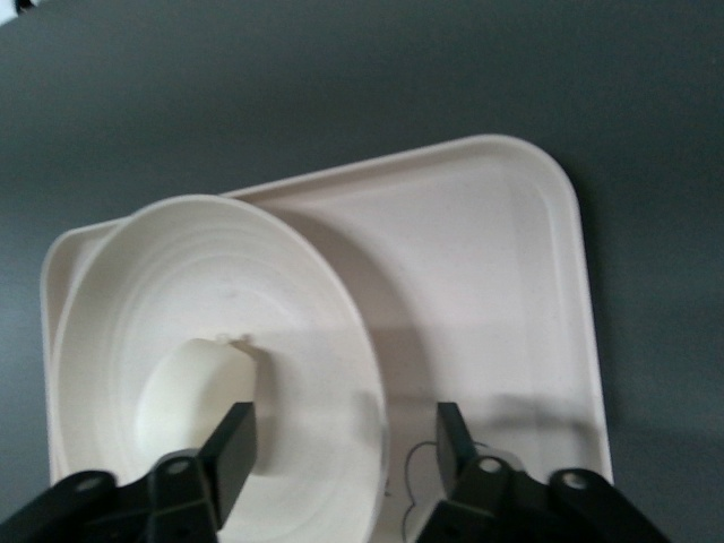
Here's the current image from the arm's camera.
The tray at (488, 283) appears at a camera distance of 177 millimetres.
Along the camera's viewing axis, point (324, 240) is 205 millimetres out.
Point (566, 233) sits 165 millimetres from the camera.
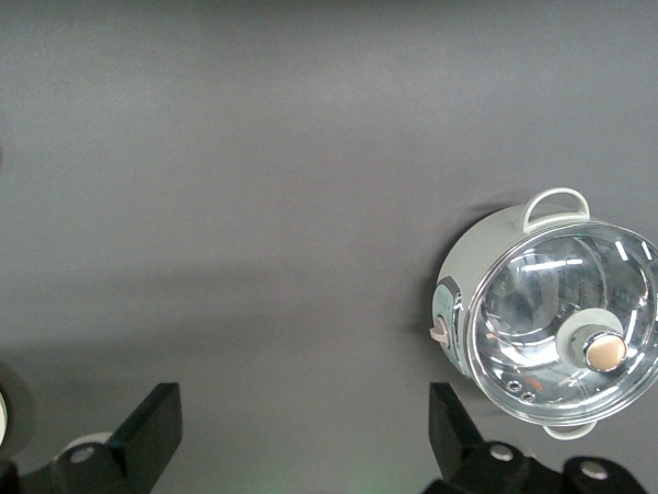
Point (64, 192) appears at a camera distance of 543 millimetres.
Along the camera's viewing axis, point (263, 301) is 588 millimetres out.
Point (553, 314) sits 555 millimetres from the camera.
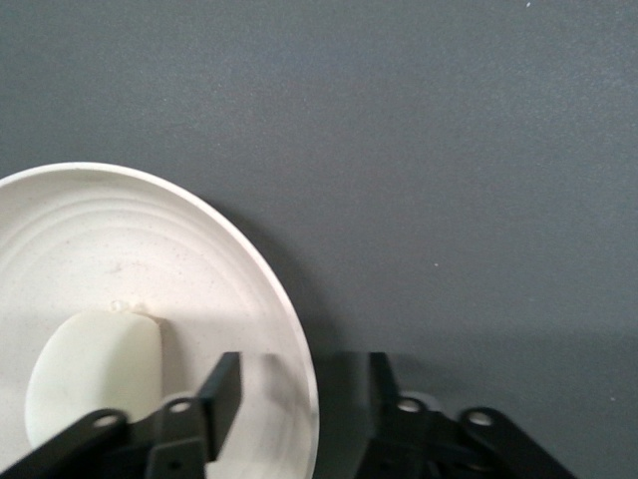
The plate at (150, 259) appears at a camera distance of 176 millimetres.
Along the camera's viewing axis, the bun at (90, 374) is 134 millimetres out.
Point (565, 74) sits 153 millimetres from the camera.
